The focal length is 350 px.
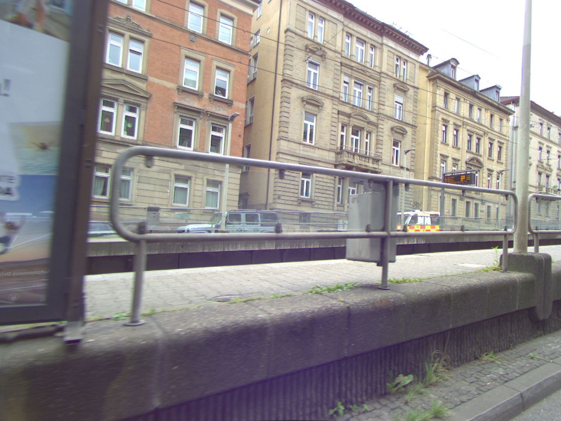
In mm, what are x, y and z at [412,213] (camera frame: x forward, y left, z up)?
(23566, -9162, -213)

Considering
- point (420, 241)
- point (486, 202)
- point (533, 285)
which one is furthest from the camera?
point (486, 202)

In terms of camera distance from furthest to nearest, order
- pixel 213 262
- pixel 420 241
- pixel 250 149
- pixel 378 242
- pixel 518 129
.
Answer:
pixel 250 149
pixel 420 241
pixel 213 262
pixel 518 129
pixel 378 242

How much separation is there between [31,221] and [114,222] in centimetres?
33

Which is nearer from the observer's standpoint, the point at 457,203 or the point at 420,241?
the point at 420,241

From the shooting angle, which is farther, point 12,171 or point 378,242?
point 378,242

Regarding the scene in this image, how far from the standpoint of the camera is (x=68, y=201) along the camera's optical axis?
164 cm

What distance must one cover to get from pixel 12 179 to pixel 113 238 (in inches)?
18.7

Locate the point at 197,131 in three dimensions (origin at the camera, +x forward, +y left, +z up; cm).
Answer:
(2104, 493, 455)

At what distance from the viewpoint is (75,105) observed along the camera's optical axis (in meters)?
1.68

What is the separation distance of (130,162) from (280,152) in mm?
22556

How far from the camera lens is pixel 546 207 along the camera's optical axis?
46.5m

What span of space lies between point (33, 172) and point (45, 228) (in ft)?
0.87

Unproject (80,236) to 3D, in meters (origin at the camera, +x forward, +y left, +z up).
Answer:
(1.64, 0.92, -0.11)

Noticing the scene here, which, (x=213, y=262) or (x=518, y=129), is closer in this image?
(x=518, y=129)

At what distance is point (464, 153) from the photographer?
35948 millimetres

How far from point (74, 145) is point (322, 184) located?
80.8 ft

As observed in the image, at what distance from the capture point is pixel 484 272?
3.55 meters

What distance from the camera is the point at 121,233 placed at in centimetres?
184

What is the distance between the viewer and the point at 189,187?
20.7m

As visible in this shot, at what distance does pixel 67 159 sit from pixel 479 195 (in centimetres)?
4234

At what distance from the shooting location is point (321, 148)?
2599 centimetres

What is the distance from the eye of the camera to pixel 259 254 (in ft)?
38.6
